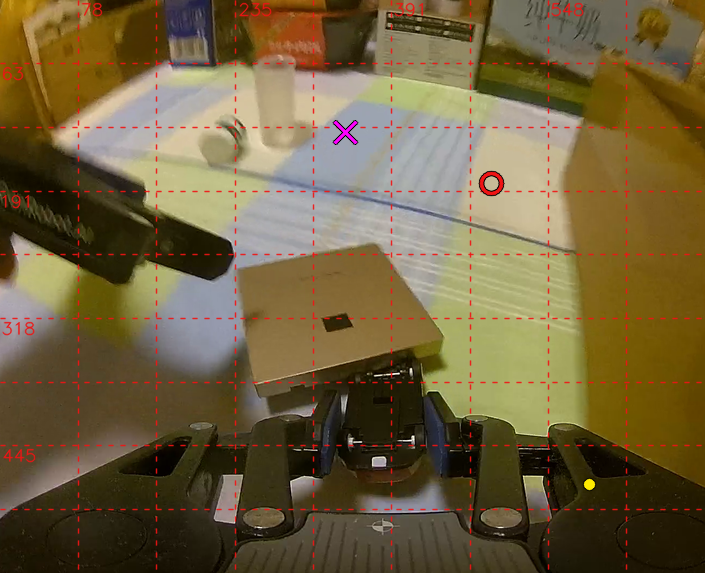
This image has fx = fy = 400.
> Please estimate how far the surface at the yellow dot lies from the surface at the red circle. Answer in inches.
11.3
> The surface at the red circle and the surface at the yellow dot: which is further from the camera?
surface at the red circle
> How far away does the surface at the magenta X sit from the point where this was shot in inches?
14.2
